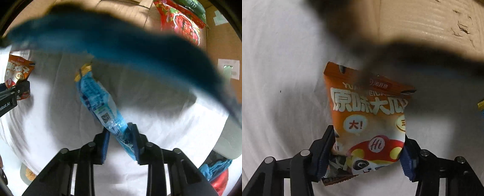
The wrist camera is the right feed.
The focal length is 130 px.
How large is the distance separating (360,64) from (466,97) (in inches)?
4.39

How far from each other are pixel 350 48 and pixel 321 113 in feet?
0.217

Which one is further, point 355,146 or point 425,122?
point 425,122

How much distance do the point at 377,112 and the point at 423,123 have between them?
0.052 meters

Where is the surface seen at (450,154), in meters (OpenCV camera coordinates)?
(0.092, 0.061, 0.106)

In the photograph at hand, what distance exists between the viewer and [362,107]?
0.086 metres

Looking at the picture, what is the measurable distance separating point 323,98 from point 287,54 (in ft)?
0.212

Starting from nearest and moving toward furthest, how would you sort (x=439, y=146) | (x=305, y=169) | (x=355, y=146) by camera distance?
(x=305, y=169)
(x=355, y=146)
(x=439, y=146)

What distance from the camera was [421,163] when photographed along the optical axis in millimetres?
71

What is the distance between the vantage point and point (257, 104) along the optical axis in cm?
13.1

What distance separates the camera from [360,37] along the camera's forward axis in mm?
108

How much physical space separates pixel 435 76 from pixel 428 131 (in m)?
0.052

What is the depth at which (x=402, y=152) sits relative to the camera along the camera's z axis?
8.9cm

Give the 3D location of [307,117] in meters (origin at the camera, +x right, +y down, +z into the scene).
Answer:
(-0.056, 0.020, 0.122)

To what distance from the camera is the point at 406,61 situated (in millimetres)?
107

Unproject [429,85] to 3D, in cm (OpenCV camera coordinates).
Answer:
(6.0, -1.1, 10.6)

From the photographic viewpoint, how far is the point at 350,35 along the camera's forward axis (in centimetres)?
10.9

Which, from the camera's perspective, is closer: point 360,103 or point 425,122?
point 360,103

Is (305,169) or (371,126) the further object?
(371,126)

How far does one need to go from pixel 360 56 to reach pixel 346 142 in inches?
2.86

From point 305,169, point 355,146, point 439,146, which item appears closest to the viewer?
point 305,169

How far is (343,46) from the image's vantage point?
0.363ft

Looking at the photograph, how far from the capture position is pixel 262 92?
0.418 feet
